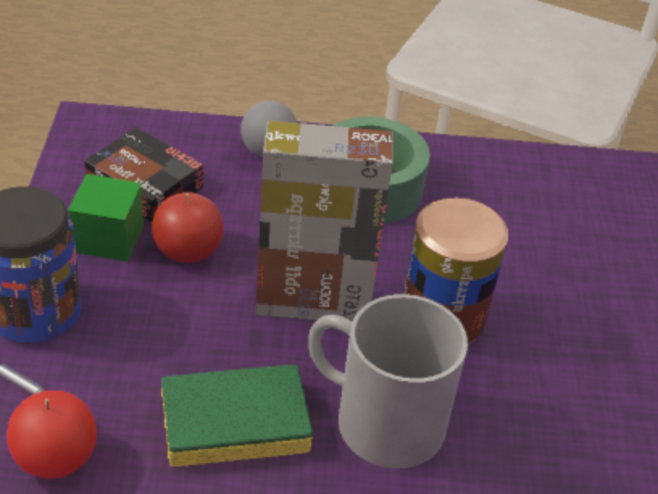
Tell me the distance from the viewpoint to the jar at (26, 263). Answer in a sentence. Judging by eye, the jar at (26, 263) is 0.826 m from the camera.
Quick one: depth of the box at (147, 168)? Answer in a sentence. From the viewpoint of this photo, the box at (147, 168) is 1.018 m away.
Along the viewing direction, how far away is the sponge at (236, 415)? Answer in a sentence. The camera is separated from the sponge at (236, 415) by 0.821 m.
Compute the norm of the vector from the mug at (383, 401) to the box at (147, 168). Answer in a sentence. Taking depth into account, the mug at (383, 401) and the box at (147, 168) are 0.367 m apart.
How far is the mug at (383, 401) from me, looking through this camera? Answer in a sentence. The z-distance from the camera to the mug at (383, 401) is 0.778 m.
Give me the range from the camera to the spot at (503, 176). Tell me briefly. The spot at (503, 176) is at a depth of 1.098 m.
